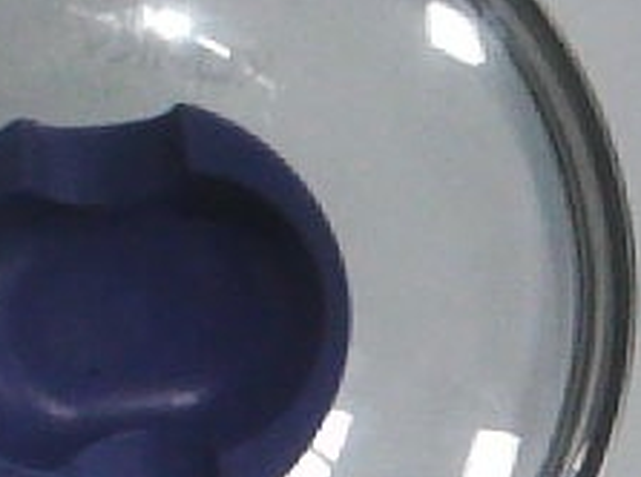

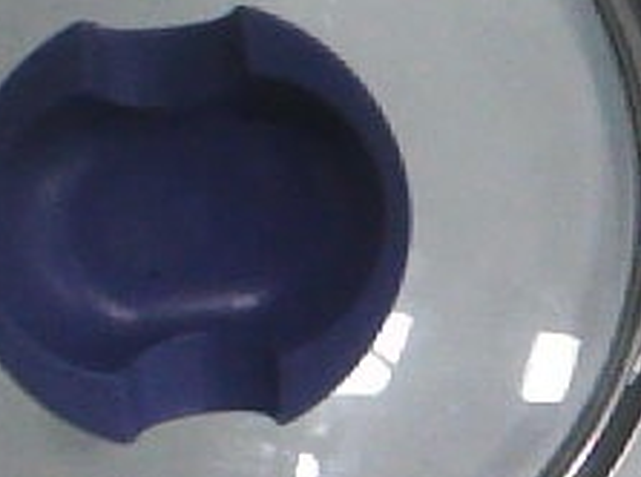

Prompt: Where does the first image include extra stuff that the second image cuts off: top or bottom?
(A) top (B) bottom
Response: (A)

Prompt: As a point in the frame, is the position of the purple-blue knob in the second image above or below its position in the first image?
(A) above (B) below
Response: (A)

